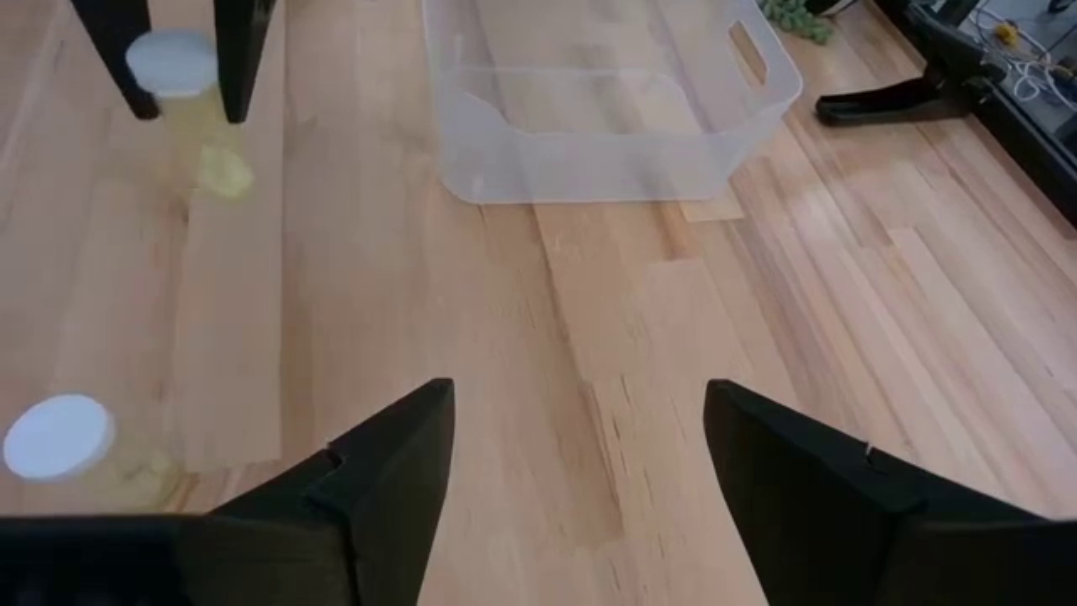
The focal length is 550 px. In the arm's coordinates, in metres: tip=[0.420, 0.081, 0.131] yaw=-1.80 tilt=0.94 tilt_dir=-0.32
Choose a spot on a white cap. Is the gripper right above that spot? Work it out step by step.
White cap: pixel (61, 436)
Going straight down, the gripper lands at: (520, 536)
Gap right in the picture ≈ -0.149 m
Gap up in the picture ≈ 0.013 m
Picture right, in the arm's axes = (cos(yaw), sin(yaw)) = (cos(-1.80), sin(-1.80)) = (-0.227, -0.974)
Picture up, in the arm's axes = (-sin(yaw), cos(yaw)) = (0.974, -0.227)
Move = gap right × picture right + gap up × picture up = -0.149 × (-0.227, -0.974) + 0.013 × (0.974, -0.227) = (0.046, 0.142) m
New position = tip + move = (0.420, 0.081) + (0.046, 0.142) = (0.466, 0.223) m
Length of the move = √(0.046² + 0.142²) = 0.149 m
Lined up (within 0.02 m)? 0.149 ≥ 0.02, so no
